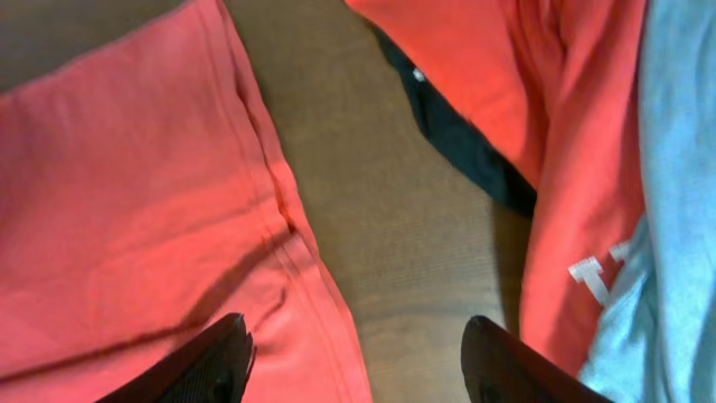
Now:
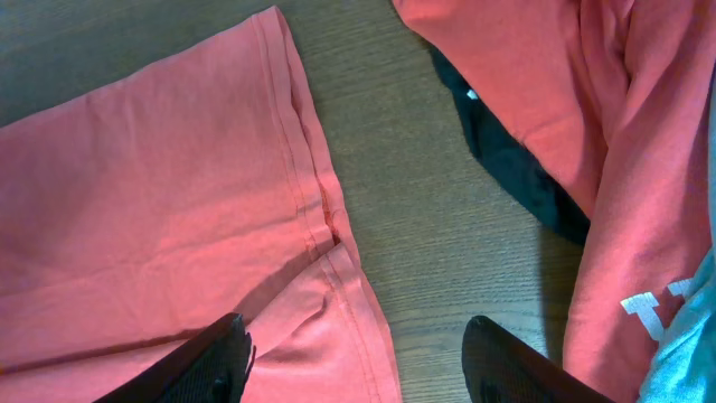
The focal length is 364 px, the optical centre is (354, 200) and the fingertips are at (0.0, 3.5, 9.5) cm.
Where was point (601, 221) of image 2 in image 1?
[546, 193]
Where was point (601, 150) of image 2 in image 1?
[543, 123]
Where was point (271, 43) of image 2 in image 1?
[211, 31]
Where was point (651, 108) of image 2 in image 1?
[586, 79]
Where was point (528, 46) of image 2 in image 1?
[469, 23]
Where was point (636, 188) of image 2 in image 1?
[576, 159]
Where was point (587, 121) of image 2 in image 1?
[529, 94]
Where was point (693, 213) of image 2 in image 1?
[626, 179]
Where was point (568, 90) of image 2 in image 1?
[510, 64]
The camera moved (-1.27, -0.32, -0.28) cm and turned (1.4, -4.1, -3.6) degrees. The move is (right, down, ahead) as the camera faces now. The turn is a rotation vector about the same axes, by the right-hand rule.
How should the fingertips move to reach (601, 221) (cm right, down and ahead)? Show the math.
Match in image 1: (546, 193)
Lens distortion: small
Corrected for the turn = (546, 193) rotated by (-1.4, 4.1, 3.6) degrees = (580, 215)
Parallax in x = 580 - 601 = -21 px
Pixels from centre = 580 - 354 = 226 px
Depth = (focal length × move right - pixels from centre × move ahead) / parallax = (364 × (-1.27) - 226 × (-0.28)) / (-21) = (-462.28 - (-63.28)) / (-21) = -399 / (-21) = 19.0 cm
Right of the camera = (x - centre x) × depth / focal length = (601 - 354) × 19.0 / 364 = 12.9 cm
Down from the camera = (y - centre y) × depth / focal length = (221 - 200) × 19.0 / 364 = 1.1 cm
From the fingertips = (right, down, depth) - fingertips = (12.9, 1.1, 19.0) - (0.0, 3.5, 9.5) = (12.9, -2.4, 9.5) cm
If I closed now, would that point be between the fingertips? no
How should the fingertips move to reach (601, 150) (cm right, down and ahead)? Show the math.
Match in image 1: (543, 123)
Lens distortion: small
Corrected for the turn = (543, 123) rotated by (-1.4, 4.1, 3.6) degrees = (581, 143)
Parallax in x = 581 - 601 = -20 px
Pixels from centre = 581 - 354 = 227 px
Depth = (focal length × move right - pixels from centre × move ahead) / parallax = (364 × (-1.27) - 227 × (-0.28)) / (-20) = (-462.28 - (-63.56)) / (-20) = -398.72 / (-20) = 19.9 cm
Right of the camera = (x - centre x) × depth / focal length = (601 - 354) × 19.9 / 364 = 13.5 cm
Down from the camera = (y - centre y) × depth / focal length = (150 - 200) × 19.9 / 364 = -2.7 cm
From the fingertips = (right, down, depth) - fingertips = (13.5, -2.7, 19.9) - (0.0, 3.5, 9.5) = (13.5, -6.2, 10.4) cm
If I closed now, would that point be between the fingertips? no
